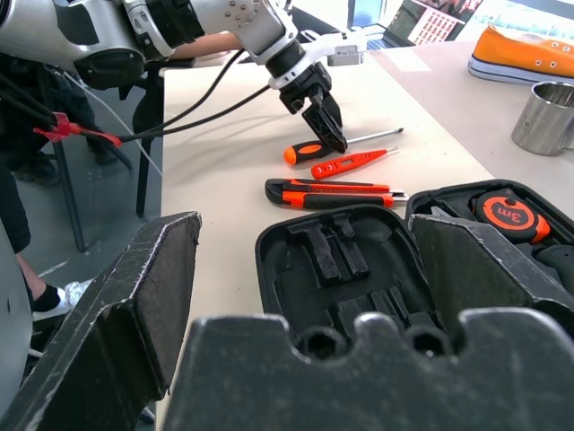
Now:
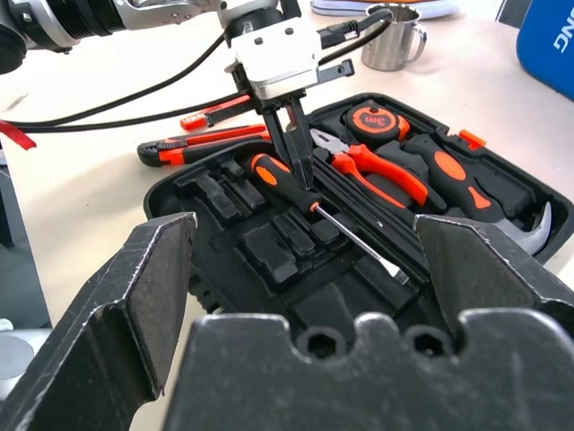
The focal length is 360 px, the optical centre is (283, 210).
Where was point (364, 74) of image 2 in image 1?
[510, 153]
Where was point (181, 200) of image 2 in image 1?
[289, 246]
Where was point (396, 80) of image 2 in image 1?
[550, 167]
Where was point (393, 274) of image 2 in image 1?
hidden
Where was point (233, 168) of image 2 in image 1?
[345, 228]
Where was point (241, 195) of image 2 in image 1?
[346, 257]
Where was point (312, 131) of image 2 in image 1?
[434, 209]
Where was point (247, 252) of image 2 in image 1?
[336, 319]
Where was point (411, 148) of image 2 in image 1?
[546, 258]
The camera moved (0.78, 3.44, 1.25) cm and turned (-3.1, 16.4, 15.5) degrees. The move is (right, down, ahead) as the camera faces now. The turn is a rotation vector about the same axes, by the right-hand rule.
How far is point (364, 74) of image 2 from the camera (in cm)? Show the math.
Same point in image 1: (510, 153)
Lens distortion: small
Without the rotation = (510, 153) rotated by (3.1, -16.4, -15.5) degrees = (366, 101)
Disparity in y = 101 - 74 = 27 px
Pixels from centre = 101 - 210 = -109 px
Depth = (focal length · move down - pixels from centre · move ahead) / disparity = (360 · 3.44 - (-109) · 1.25) / 27 = (1238.4 - (-136.25)) / 27 = 1374.65 / 27 = 50.9 cm
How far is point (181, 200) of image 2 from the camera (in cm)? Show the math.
Same point in image 1: (289, 246)
Lens distortion: small
Without the rotation = (289, 246) rotated by (3.1, -16.4, -15.5) degrees = (192, 239)
Disparity in y = 239 - 200 = 39 px
Pixels from centre = 239 - 210 = 29 px
Depth = (focal length · move down - pixels from centre · move ahead) / disparity = (360 · 3.44 - 29 · 1.25) / 39 = (1238.4 - 36.25) / 39 = 1202.15 / 39 = 30.8 cm
